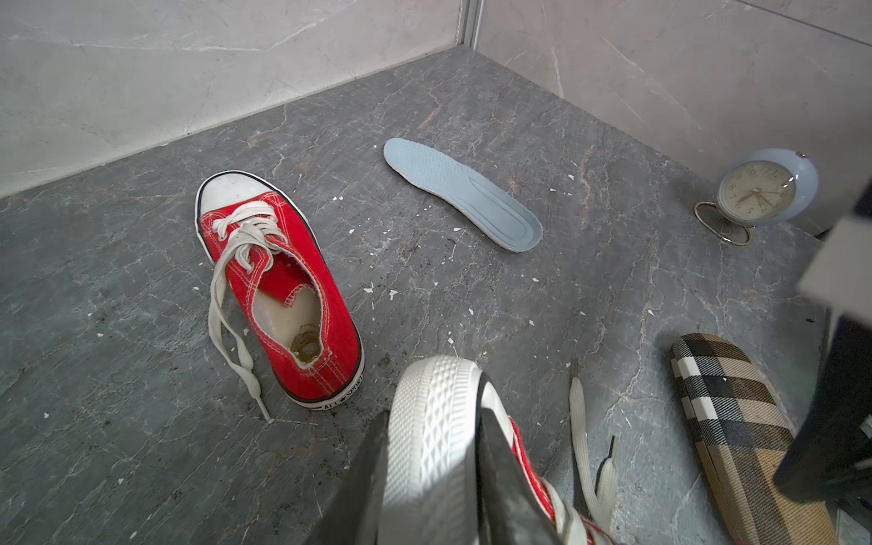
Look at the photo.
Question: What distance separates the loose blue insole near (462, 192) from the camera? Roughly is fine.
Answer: 15 in

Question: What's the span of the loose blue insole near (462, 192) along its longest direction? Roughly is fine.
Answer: 9 in

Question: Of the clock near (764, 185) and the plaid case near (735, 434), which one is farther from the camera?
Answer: the clock

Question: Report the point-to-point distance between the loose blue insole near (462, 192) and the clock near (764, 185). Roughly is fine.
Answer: 14 in

